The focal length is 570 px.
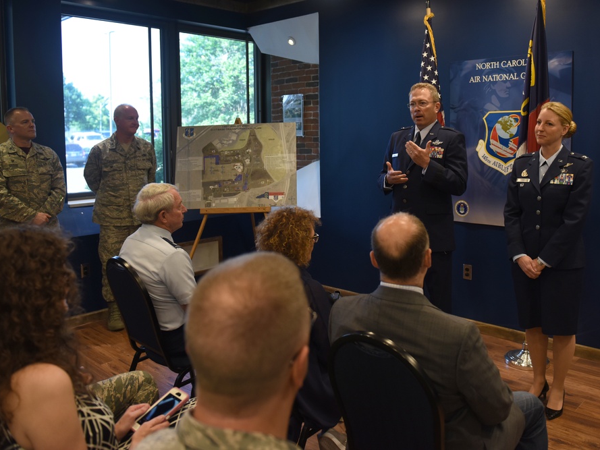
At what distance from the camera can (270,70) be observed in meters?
6.02

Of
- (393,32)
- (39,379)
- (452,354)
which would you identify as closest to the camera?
(39,379)

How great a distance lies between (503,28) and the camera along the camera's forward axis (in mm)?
3972

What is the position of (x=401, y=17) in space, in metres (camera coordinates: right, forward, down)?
(0.81, 4.55, -1.66)

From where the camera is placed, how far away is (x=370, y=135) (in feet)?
15.9

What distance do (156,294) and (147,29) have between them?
11.5 ft

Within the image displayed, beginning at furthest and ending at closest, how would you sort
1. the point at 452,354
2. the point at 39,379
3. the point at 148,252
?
the point at 148,252
the point at 452,354
the point at 39,379

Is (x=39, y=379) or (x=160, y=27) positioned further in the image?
(x=160, y=27)

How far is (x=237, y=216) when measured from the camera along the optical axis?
572 centimetres

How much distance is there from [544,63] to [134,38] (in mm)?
3509

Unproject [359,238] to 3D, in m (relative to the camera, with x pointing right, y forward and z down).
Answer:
(0.53, 5.07, 0.12)

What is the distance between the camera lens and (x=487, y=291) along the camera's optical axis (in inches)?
167

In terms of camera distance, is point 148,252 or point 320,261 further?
point 320,261

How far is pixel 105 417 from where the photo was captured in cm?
143

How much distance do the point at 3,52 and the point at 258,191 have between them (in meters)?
2.21

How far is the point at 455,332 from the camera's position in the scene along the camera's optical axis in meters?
1.53

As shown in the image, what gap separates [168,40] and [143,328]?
11.8 ft

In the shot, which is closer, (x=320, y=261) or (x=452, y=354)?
(x=452, y=354)

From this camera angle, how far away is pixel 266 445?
0.80 m

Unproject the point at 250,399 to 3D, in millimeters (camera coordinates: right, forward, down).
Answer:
(-71, 816, 250)

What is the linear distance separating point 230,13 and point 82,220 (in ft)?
8.40

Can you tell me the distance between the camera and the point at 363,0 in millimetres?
4796

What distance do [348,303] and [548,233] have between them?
160 centimetres
